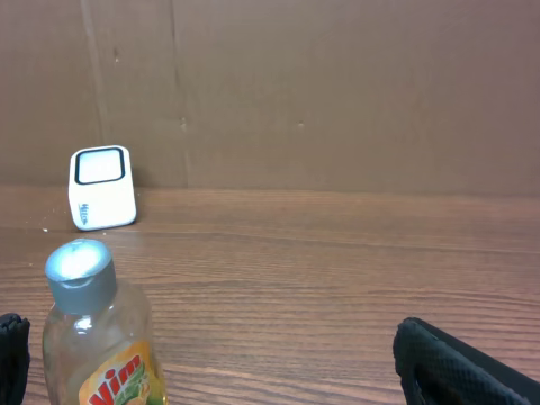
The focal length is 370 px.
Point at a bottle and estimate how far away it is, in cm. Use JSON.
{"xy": [102, 369], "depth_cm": 17.8}
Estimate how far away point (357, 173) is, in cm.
59.5
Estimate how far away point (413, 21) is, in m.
0.49
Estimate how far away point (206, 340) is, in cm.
33.3
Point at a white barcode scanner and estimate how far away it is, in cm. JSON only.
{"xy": [102, 203], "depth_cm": 51.1}
